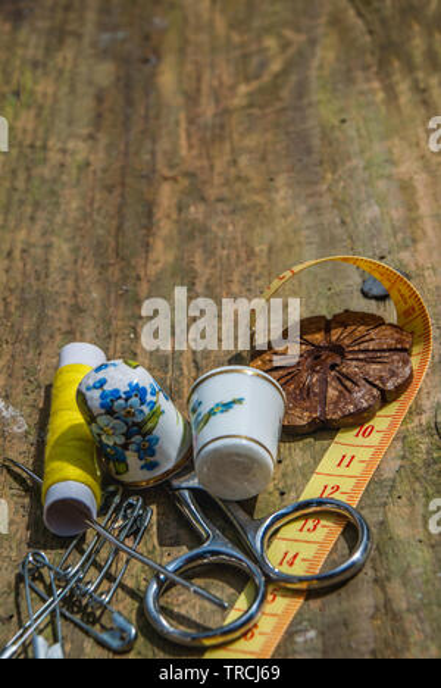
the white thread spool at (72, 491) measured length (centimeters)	4.6
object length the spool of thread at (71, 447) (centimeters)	4.7
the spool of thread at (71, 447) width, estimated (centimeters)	1.2
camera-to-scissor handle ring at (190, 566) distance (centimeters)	27.2
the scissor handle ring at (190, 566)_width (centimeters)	2.7
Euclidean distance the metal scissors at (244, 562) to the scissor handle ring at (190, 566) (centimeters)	1.3
